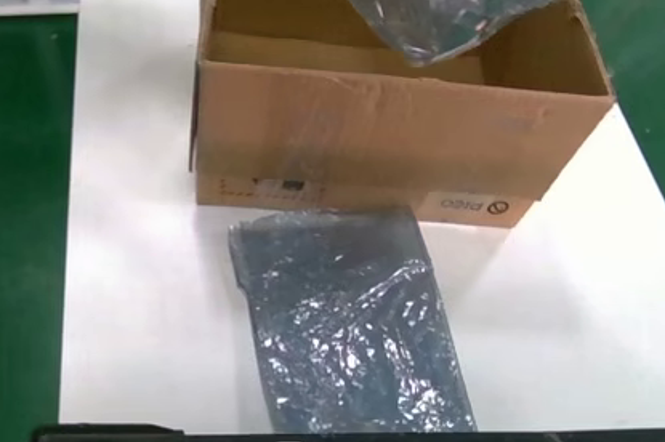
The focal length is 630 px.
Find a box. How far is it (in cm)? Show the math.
Position in the image: (311, 116)
Edge pixels: (197, 74), (606, 74)
Size in the image = 606 - 197 = 409 px
Real size ≈ 31.3 cm
Distance from the camera = focal length * real size / size in the image = 630 * 31.3 / 409 = 48.2 cm
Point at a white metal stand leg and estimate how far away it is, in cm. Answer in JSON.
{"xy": [34, 2], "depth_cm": 161.5}
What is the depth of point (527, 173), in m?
0.531
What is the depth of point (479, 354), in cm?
54.0
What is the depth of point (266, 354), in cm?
50.6
